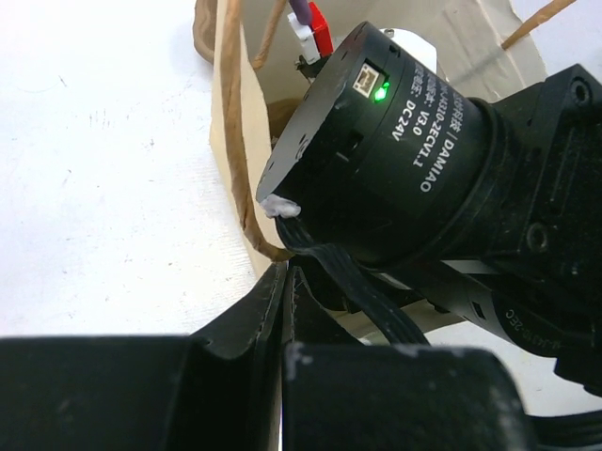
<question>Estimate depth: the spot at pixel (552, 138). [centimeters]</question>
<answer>8.9cm.</answer>
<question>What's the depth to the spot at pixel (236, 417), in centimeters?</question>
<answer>5.7cm.</answer>
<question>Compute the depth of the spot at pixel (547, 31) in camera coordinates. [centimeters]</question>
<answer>53.4cm.</answer>
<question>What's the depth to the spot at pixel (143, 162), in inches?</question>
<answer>16.9in.</answer>
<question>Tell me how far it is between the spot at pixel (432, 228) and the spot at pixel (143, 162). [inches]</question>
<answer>15.9in.</answer>
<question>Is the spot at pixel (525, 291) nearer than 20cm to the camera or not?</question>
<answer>Yes.</answer>
